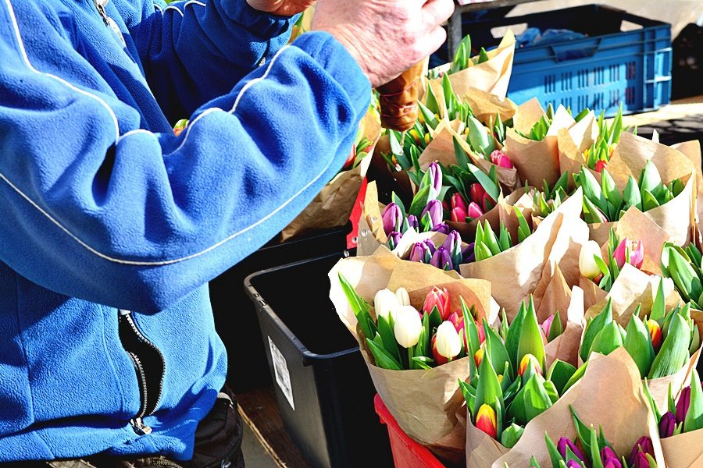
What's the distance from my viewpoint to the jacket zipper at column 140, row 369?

It's about 4.8 ft away.

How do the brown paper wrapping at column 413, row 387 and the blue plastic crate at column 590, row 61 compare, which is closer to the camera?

The closer one is the brown paper wrapping.

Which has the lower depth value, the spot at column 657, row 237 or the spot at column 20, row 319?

The spot at column 20, row 319, I think.

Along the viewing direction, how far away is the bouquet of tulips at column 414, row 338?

Estimated at 5.0 ft.

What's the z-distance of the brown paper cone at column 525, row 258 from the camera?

5.4 ft.

